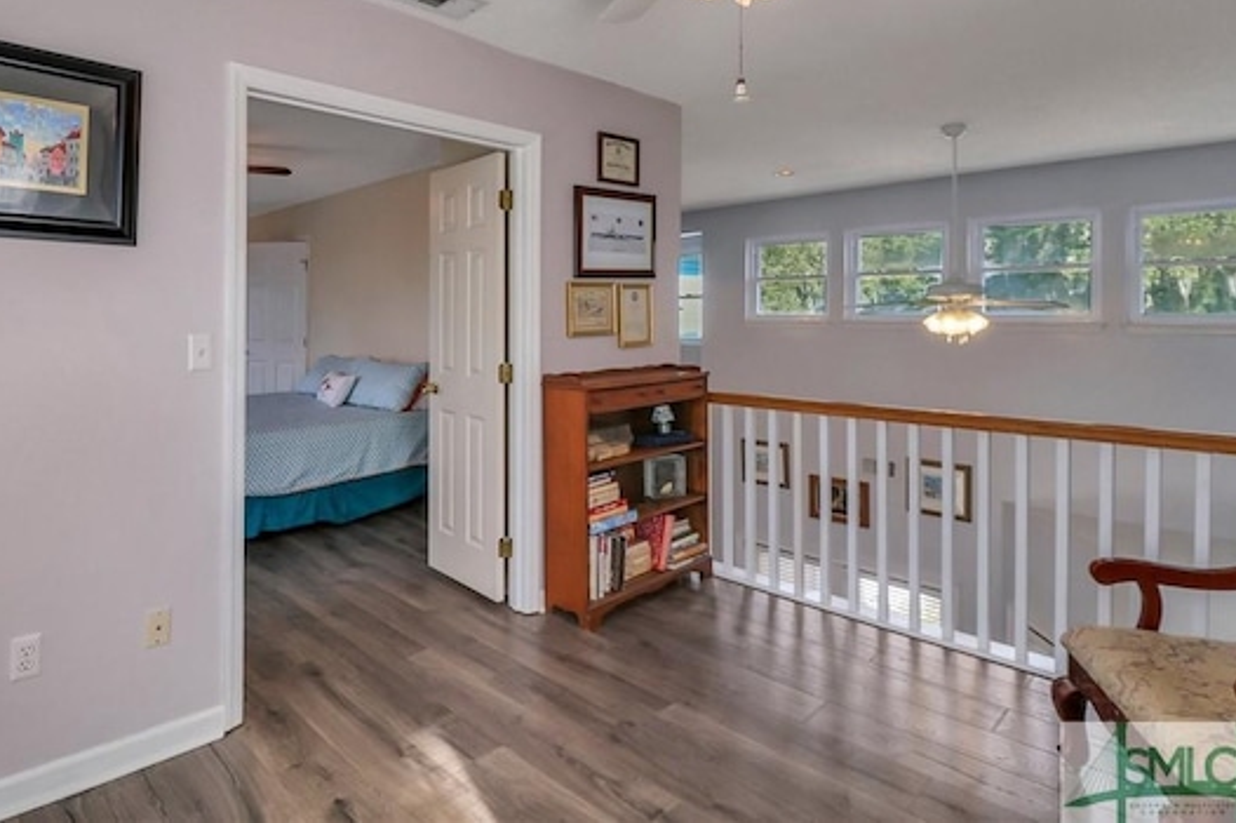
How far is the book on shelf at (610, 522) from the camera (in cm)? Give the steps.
Endpoints: (589, 527), (638, 517)
Actual size ≈ 21.4 cm
Apparent size = √((638 − 589)² + (527 − 517)²) = 50 px
Focal length ≈ 670 px
Depth = focal length × actual size ÷ apparent size = 670 × 21.4 ÷ 50 = 286.8 cm
